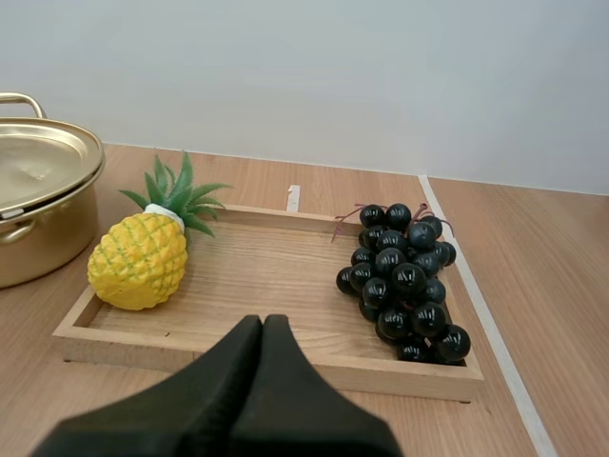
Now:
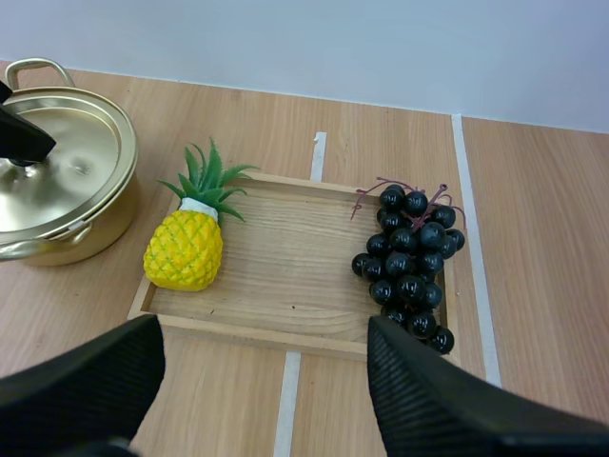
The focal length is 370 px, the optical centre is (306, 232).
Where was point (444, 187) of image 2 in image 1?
[425, 206]
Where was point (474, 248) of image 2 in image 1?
[466, 277]
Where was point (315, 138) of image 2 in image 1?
[289, 189]
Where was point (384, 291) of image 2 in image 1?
[378, 289]
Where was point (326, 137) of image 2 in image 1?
[300, 189]
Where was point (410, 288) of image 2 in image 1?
[407, 277]
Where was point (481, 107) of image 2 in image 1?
[443, 167]
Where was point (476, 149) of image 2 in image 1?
[446, 199]
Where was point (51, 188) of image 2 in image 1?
out of view
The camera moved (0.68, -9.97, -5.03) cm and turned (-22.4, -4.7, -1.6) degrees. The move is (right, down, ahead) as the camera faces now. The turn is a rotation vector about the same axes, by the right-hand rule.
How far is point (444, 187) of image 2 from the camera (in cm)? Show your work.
In image 1: (425, 206)
Lens distortion: small
Without the rotation = (425, 206) rotated by (22.4, 4.7, 1.6) degrees = (479, 49)
Shift in y = 49 - 187 = -138 px
Pixels from centre = 49 - 232 = -183 px
Depth = (focal length * move down - pixels from centre * move ahead) / shift = (370 * (-9.97) - (-183) * (-5.03)) / (-138) = (-3688.9 - 920.49) / (-138) = -4609.39 / (-138) = 33.4 cm
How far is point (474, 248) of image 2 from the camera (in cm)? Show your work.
In image 1: (466, 277)
Lens distortion: small
Without the rotation = (466, 277) rotated by (22.4, 4.7, 1.6) degrees = (510, 134)
Shift in y = 134 - 248 = -114 px
Pixels from centre = 134 - 232 = -98 px
Depth = (focal length * move down - pixels from centre * move ahead) / shift = (370 * (-9.97) - (-98) * (-5.03)) / (-114) = (-3688.9 - 492.94) / (-114) = -4181.84 / (-114) = 36.7 cm
